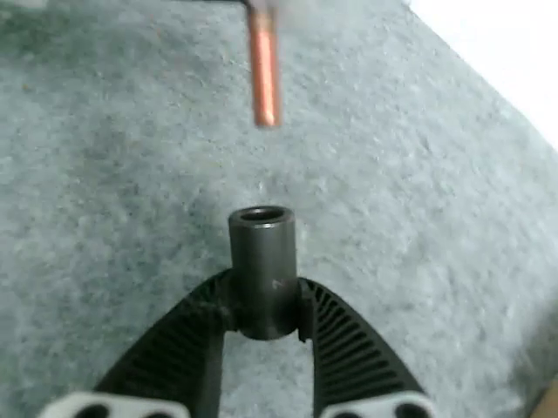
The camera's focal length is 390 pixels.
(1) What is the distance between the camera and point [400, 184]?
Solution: 276 mm
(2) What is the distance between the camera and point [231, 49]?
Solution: 275 mm
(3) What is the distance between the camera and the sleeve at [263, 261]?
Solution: 106 mm
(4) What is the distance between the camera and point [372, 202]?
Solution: 255 mm
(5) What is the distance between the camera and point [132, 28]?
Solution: 246 mm
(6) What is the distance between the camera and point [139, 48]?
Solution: 240 mm
